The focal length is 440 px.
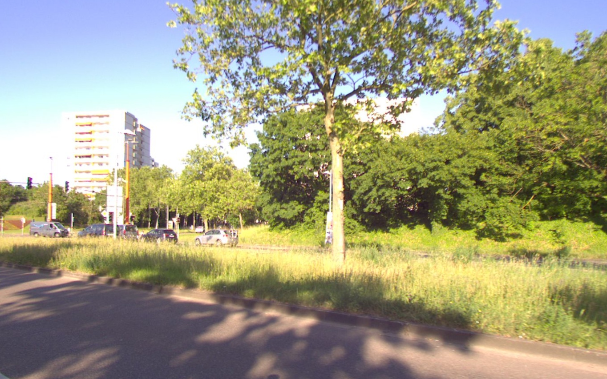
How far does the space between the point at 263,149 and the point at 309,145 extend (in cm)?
528

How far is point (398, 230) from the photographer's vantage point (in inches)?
1474

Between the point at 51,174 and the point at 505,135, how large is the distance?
6615 cm

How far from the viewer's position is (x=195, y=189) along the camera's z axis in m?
75.7

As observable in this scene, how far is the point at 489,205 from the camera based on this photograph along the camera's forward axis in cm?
3143

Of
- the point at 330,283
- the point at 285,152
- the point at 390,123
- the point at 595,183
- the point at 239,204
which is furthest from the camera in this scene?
the point at 239,204

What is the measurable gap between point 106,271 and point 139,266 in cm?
83

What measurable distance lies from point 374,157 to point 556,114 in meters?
12.8

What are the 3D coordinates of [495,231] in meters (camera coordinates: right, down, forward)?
(13.76, 3.01, 33.34)

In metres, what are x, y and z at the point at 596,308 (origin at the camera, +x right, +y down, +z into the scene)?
(3.86, 1.55, 6.15)

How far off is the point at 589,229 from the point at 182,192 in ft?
199

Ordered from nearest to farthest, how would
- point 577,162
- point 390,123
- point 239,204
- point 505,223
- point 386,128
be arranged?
point 386,128 < point 390,123 < point 577,162 < point 505,223 < point 239,204

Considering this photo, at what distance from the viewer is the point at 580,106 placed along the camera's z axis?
103 ft

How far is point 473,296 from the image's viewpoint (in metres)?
7.01

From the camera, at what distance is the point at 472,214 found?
107 feet

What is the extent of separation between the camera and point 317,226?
4153 centimetres

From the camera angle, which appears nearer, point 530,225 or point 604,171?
point 604,171

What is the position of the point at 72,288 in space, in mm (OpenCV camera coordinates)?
(-5159, 2147, 9399)

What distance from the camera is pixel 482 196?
106 feet

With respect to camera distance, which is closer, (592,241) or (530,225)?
(592,241)

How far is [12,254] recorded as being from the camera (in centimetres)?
1478

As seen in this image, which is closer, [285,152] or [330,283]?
[330,283]

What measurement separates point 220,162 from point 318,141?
43.0 meters
